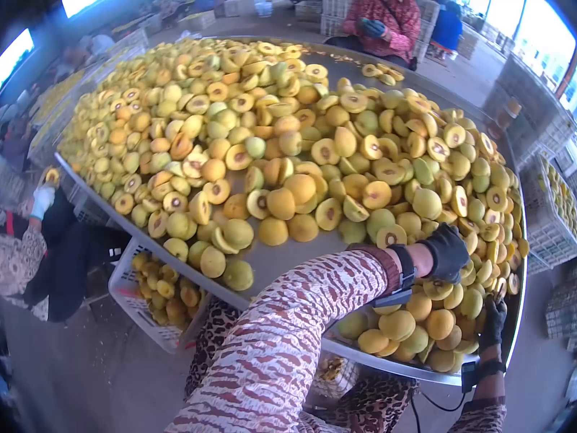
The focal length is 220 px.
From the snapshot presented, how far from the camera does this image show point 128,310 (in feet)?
1.664

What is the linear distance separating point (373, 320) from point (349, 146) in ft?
1.243

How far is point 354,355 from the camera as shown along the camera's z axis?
0.331m

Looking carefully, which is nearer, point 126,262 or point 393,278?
point 393,278

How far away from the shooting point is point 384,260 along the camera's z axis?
0.265 metres

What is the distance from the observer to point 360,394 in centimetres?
37.4

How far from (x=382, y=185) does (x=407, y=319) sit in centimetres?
27.2

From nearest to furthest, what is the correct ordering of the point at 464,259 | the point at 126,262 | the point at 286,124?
1. the point at 464,259
2. the point at 286,124
3. the point at 126,262

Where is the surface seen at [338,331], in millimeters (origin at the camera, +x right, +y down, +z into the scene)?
(100, 231, 396)

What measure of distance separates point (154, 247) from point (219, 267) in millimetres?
165

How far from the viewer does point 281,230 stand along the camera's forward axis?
462mm

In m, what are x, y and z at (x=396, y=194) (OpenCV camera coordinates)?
(0.241, -0.050, 0.455)

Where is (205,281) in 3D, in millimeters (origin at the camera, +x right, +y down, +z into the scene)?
(-162, 126, 396)

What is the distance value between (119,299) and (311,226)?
25.04 inches

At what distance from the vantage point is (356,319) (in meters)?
0.398

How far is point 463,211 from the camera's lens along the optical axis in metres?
0.411

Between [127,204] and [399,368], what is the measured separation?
29.85 inches

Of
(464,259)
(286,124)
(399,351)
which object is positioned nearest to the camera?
(464,259)

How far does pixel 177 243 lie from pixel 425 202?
1.726 feet

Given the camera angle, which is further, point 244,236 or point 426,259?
point 244,236

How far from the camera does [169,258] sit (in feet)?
1.358

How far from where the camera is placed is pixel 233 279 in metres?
0.417

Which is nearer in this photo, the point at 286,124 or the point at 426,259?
the point at 426,259
